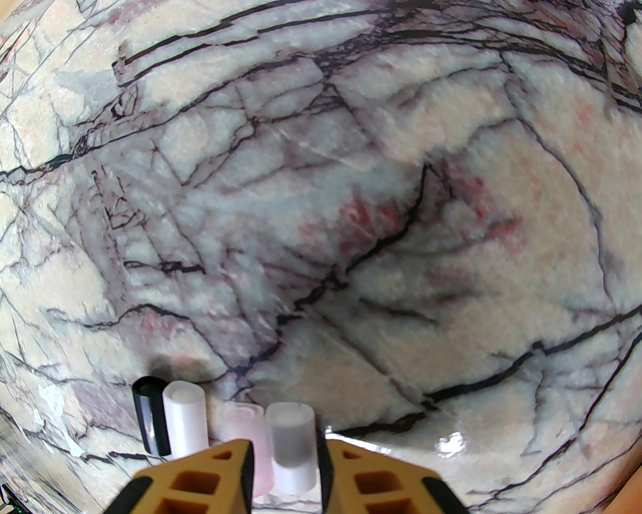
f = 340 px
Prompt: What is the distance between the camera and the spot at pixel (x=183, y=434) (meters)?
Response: Approx. 0.104m

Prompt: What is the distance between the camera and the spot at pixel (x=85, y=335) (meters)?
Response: Approx. 0.134m

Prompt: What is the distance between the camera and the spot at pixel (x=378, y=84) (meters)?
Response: Approx. 0.086m

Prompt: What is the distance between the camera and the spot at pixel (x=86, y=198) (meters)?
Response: Approx. 0.125m

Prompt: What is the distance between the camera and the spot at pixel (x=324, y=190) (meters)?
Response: Approx. 0.094m

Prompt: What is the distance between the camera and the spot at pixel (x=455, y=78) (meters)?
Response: Approx. 0.078m

